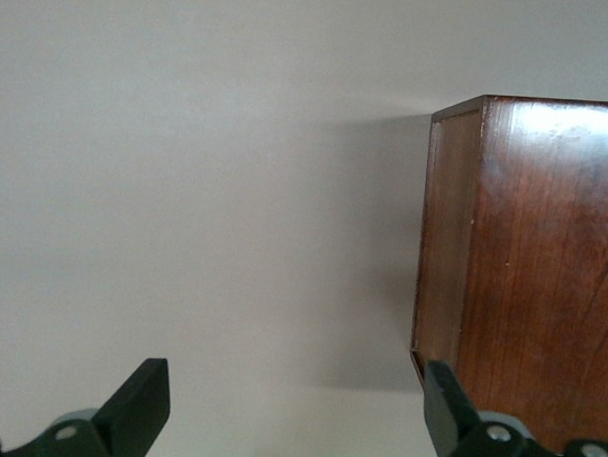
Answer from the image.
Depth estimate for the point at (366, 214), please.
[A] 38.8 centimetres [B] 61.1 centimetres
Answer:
B
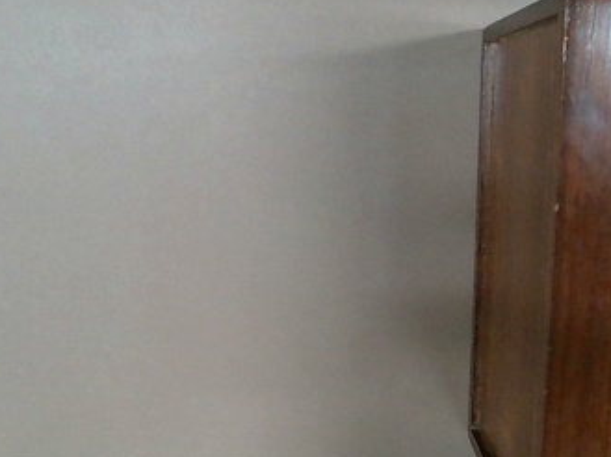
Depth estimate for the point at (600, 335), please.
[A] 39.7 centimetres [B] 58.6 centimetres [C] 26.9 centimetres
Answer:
A
